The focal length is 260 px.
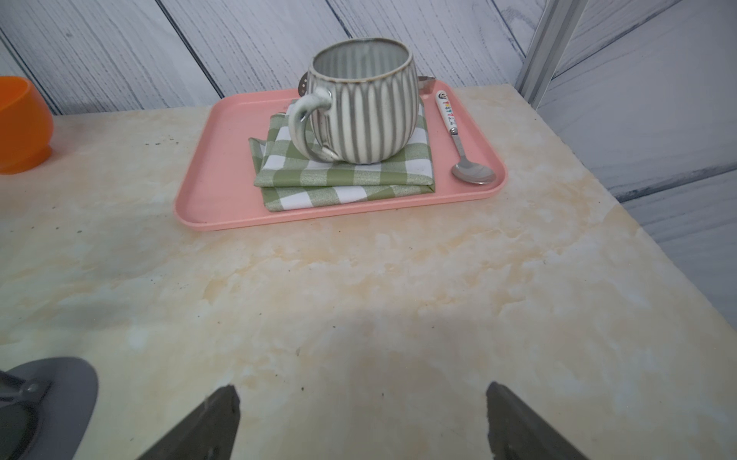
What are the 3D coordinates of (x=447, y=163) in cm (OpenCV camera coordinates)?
(8.7, -7.8, 26.5)

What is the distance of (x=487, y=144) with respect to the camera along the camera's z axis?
271 millimetres

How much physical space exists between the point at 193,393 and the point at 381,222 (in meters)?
0.176

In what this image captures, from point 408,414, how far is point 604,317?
15.8cm

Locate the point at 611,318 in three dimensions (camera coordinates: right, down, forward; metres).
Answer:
(0.178, 0.049, 0.185)

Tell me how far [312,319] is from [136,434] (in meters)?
0.113

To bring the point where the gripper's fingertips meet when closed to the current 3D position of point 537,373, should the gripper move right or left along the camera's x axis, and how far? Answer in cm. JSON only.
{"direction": "right", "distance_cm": 11.1}

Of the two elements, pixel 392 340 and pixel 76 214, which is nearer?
pixel 392 340

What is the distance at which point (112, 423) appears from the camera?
0.149 m

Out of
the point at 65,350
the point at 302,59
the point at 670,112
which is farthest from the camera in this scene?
the point at 302,59

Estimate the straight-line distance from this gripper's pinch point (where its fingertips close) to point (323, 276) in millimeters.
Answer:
116

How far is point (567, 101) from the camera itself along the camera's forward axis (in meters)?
0.333

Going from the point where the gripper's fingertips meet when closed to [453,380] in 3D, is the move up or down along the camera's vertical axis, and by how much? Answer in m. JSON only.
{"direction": "down", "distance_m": 0.029}

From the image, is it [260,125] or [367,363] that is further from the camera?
[260,125]

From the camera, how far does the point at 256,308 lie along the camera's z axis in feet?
0.624

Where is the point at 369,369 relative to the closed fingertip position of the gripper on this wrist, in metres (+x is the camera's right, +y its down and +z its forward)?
(0.003, 0.024, 0.071)

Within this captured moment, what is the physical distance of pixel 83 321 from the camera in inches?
7.28

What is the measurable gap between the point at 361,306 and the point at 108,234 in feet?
0.774

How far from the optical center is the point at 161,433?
0.147m

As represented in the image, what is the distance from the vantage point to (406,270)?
0.206m

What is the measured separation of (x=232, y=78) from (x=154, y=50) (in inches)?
3.71

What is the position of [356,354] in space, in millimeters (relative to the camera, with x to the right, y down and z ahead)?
(-5, 68, 171)

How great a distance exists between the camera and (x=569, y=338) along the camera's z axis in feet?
0.581

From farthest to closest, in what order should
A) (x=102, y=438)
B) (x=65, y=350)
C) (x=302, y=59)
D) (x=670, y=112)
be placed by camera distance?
1. (x=302, y=59)
2. (x=670, y=112)
3. (x=65, y=350)
4. (x=102, y=438)

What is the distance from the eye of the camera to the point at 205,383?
0.529 ft

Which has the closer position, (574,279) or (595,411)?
(595,411)

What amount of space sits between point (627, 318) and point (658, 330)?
0.74 inches
